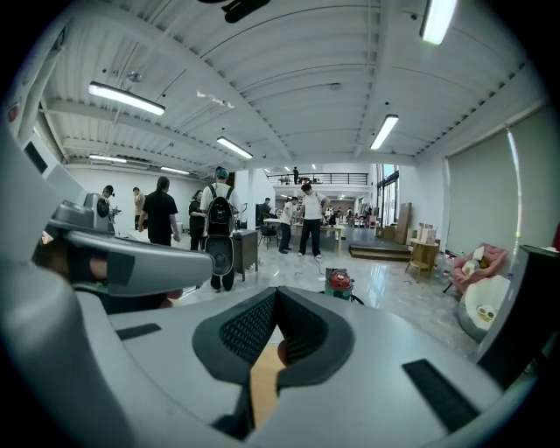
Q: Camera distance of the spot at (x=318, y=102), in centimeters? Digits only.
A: 165.5
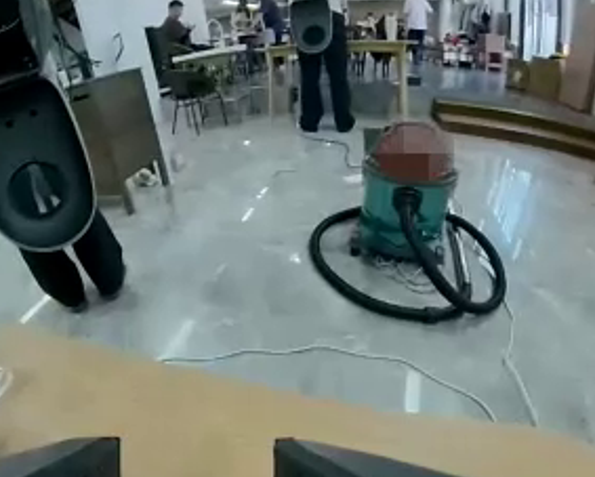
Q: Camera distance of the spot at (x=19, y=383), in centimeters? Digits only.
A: 24.7
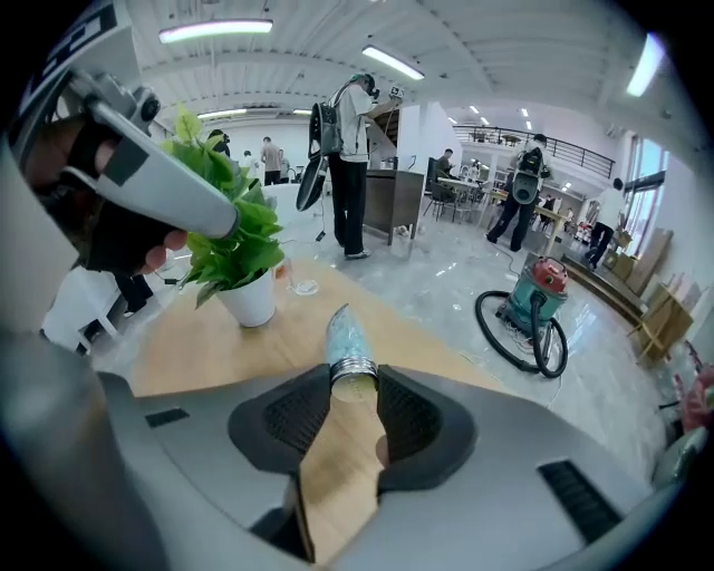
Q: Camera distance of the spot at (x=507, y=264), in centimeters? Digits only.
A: 153.1
